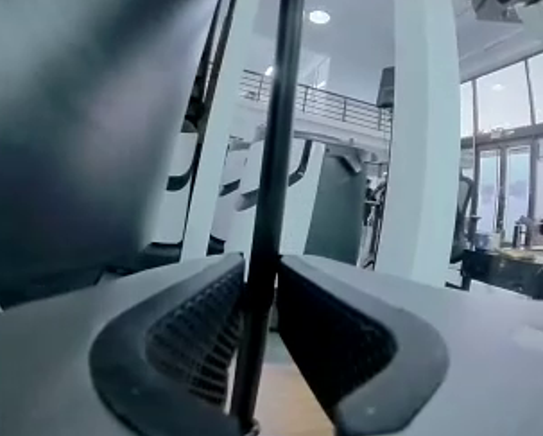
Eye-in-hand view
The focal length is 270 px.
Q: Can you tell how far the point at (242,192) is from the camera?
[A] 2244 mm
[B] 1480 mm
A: [B] 1480 mm
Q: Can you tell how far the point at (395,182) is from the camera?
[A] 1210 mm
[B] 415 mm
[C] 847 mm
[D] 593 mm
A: [A] 1210 mm
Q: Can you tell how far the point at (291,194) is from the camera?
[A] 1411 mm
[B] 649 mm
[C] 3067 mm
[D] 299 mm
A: [A] 1411 mm
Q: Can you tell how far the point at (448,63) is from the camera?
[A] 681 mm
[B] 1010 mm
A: [B] 1010 mm
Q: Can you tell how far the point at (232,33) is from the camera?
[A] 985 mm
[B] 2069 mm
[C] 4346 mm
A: [A] 985 mm
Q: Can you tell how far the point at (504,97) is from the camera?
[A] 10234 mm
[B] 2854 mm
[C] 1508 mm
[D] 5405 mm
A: [D] 5405 mm
